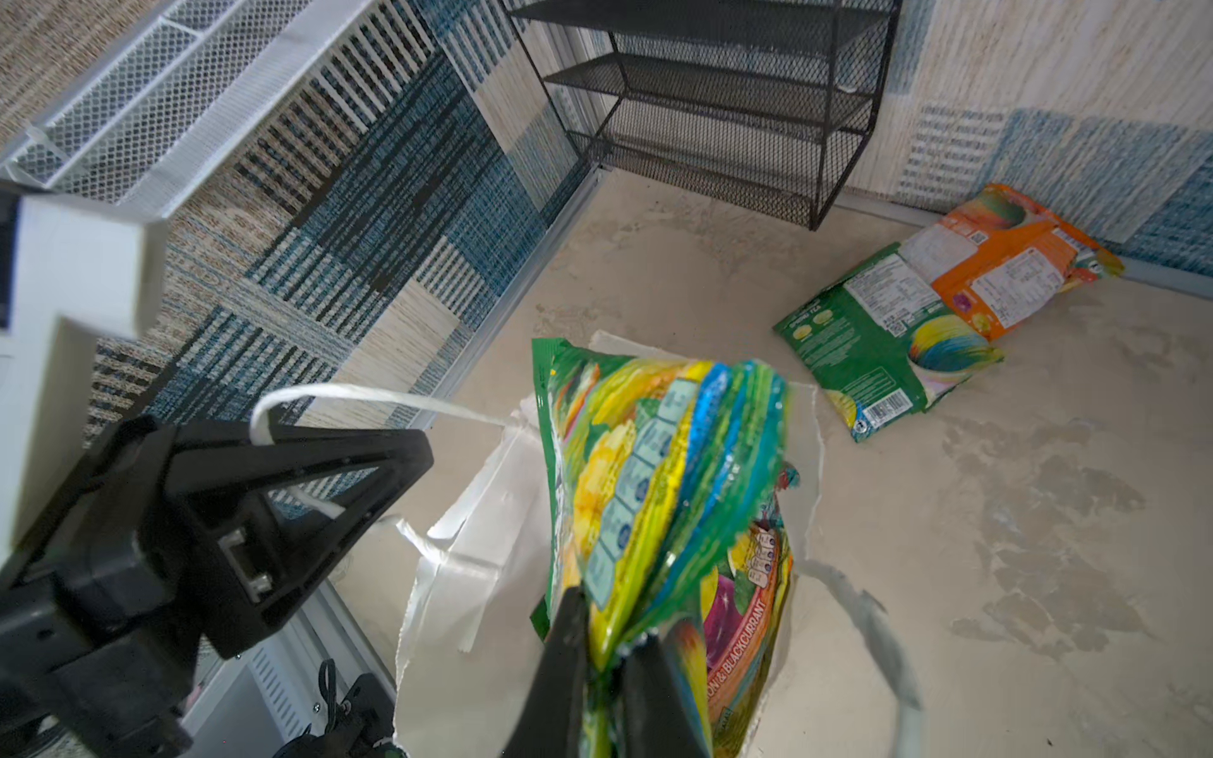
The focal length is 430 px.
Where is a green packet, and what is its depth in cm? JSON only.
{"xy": [878, 338], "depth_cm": 40.8}
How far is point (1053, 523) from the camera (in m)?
0.336
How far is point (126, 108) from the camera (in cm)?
30.8
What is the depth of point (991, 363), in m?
0.364
